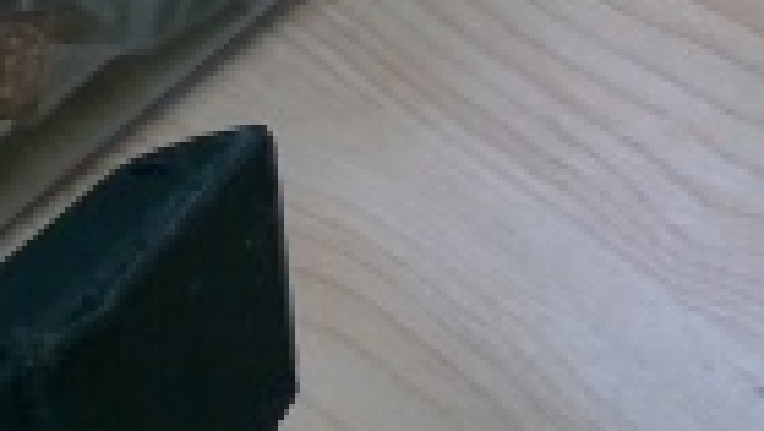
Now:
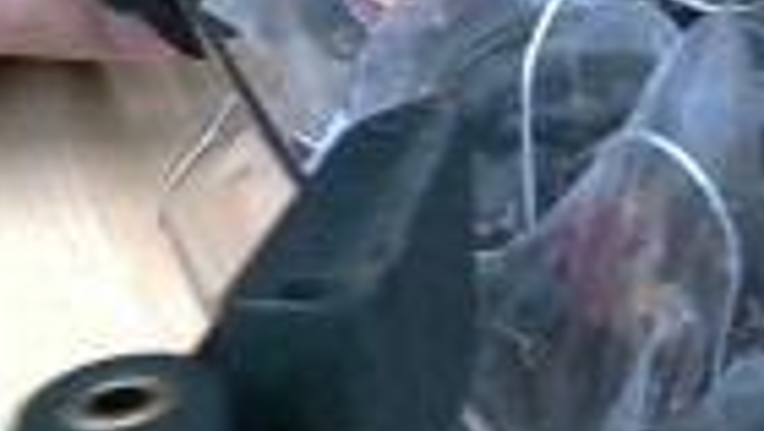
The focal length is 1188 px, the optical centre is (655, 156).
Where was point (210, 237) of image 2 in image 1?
out of view
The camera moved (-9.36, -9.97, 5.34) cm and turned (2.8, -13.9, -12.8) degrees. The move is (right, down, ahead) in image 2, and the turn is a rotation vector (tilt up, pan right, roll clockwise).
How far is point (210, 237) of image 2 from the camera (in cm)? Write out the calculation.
In image 1: out of view, so can't triangulate
Depth by eye ≈ 26.1 cm
